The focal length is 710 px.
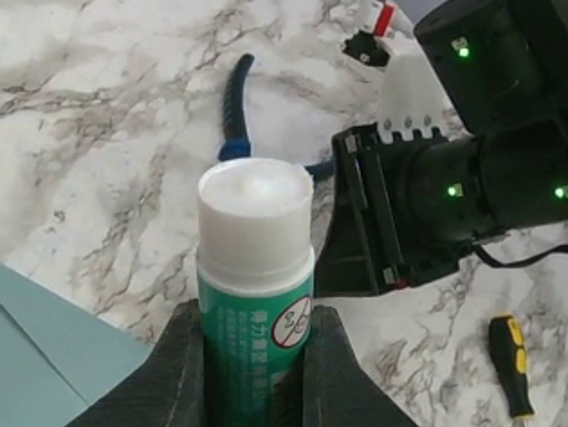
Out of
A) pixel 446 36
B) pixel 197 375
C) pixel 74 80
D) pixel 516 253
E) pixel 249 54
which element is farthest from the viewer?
pixel 516 253

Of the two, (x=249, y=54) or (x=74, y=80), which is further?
(x=249, y=54)

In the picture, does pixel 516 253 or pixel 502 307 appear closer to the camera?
pixel 502 307

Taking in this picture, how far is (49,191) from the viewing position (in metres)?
0.439

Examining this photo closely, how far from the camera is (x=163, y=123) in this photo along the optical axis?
0.510 metres

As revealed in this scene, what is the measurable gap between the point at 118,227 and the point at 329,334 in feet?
1.136

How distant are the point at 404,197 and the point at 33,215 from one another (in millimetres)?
221

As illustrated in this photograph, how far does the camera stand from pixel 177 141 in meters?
0.508

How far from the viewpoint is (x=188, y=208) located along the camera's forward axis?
486mm

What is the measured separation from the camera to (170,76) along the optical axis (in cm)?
53.5

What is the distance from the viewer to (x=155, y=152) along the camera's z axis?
49.4cm

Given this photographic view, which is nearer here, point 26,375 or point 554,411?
point 26,375

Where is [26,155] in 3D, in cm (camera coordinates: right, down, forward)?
(-16.0, -3.6, 44.2)

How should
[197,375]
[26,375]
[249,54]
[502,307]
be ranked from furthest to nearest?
[502,307]
[249,54]
[26,375]
[197,375]

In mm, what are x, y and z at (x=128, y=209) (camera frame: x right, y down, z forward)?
(-101, -2, 461)

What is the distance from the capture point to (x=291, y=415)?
0.087m

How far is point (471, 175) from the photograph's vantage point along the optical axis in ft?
1.218

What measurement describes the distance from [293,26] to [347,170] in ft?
0.861

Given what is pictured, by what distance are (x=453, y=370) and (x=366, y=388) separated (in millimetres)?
472

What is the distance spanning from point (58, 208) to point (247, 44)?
23.8cm

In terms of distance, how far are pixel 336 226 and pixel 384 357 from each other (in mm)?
120

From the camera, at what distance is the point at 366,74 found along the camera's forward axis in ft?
2.172

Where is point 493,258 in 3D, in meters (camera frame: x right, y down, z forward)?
(0.188, 0.041, 0.630)
